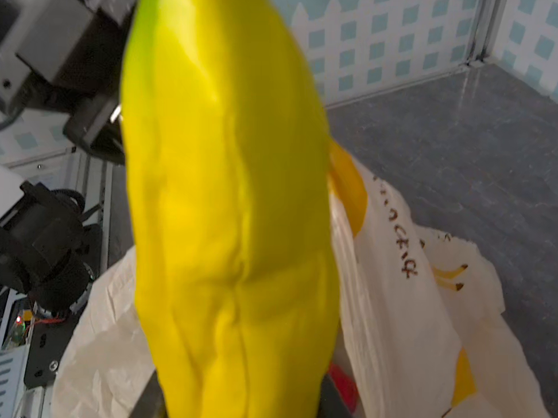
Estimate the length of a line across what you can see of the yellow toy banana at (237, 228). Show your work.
True span ≈ 3.2 cm
Opposite edges: (135, 236), (329, 222)
Span in pixels = sqrt((329 - 135)^2 + (236 - 222)^2) = 195 px
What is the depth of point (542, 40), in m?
0.645
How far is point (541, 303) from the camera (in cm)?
38.6
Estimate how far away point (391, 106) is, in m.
0.656
